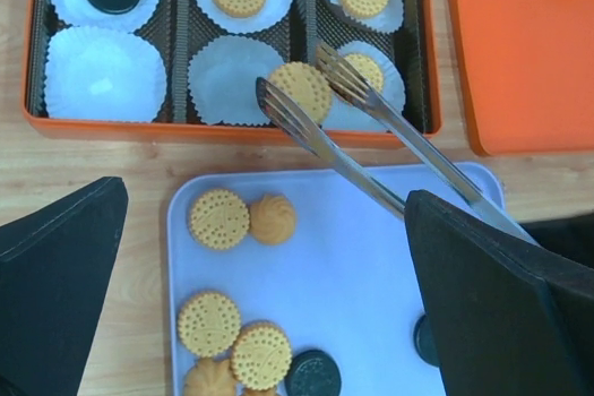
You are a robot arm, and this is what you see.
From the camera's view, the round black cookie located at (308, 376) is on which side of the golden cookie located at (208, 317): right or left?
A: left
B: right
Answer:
B
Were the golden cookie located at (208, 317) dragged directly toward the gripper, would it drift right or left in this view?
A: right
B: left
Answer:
A
